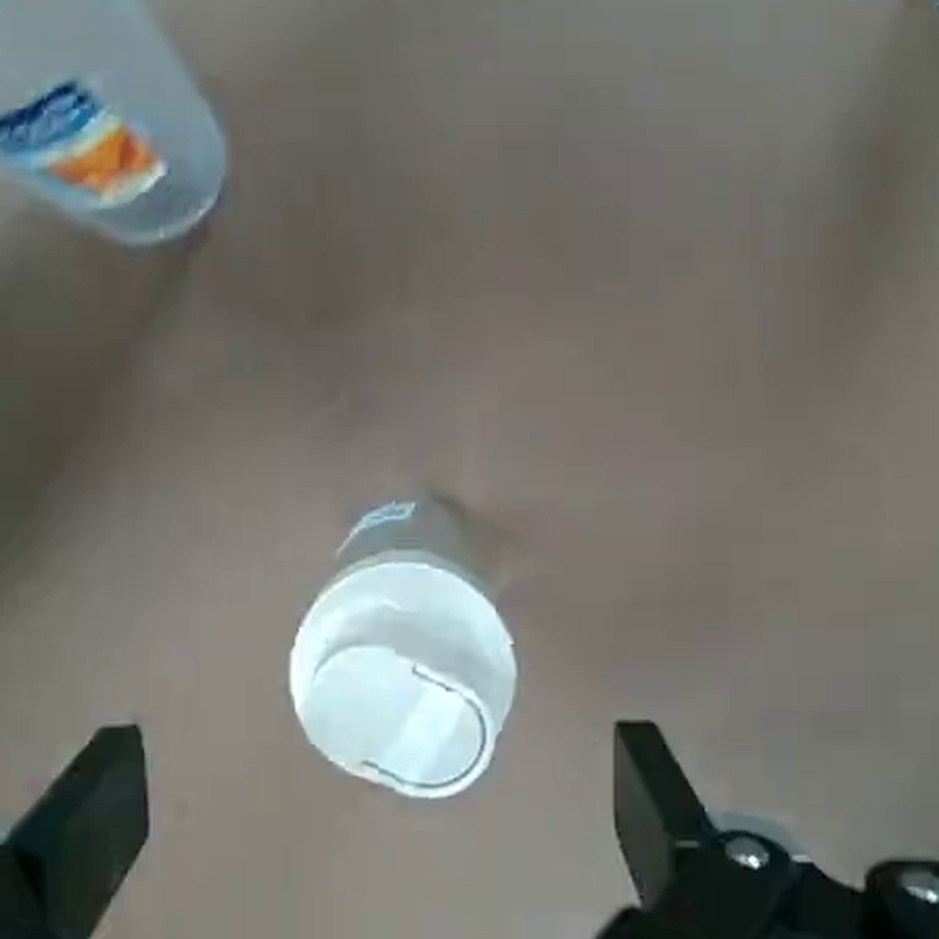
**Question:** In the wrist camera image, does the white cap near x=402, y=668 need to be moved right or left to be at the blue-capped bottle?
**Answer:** left

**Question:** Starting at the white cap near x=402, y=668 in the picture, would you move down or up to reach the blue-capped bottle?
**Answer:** up

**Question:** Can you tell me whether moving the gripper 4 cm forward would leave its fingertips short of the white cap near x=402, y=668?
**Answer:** no

